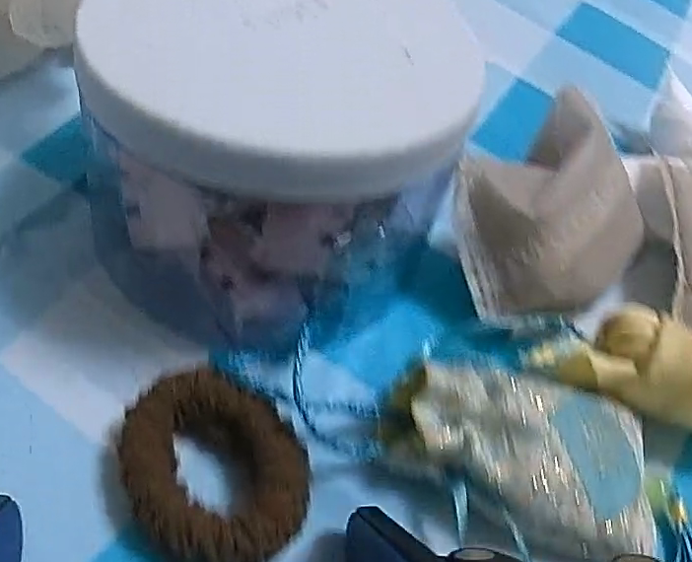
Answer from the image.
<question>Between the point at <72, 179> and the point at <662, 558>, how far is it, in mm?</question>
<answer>Looks like 198 millimetres.</answer>
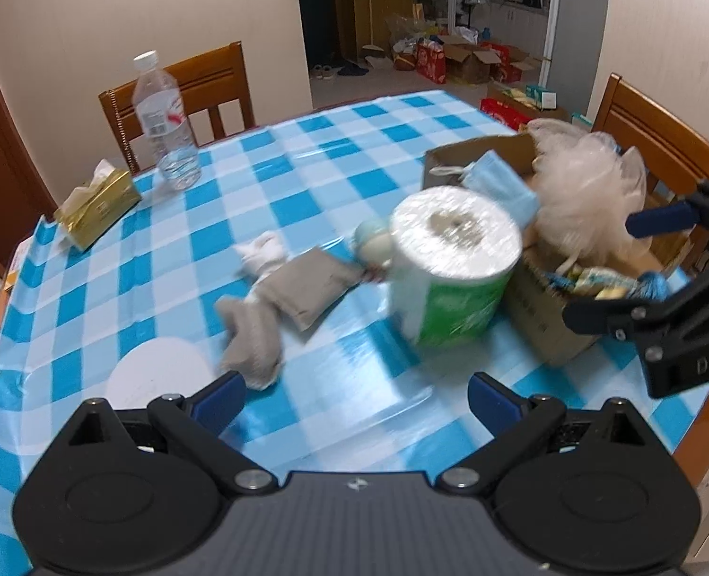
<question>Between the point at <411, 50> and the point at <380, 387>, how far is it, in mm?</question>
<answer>Looks like 3595 millimetres.</answer>
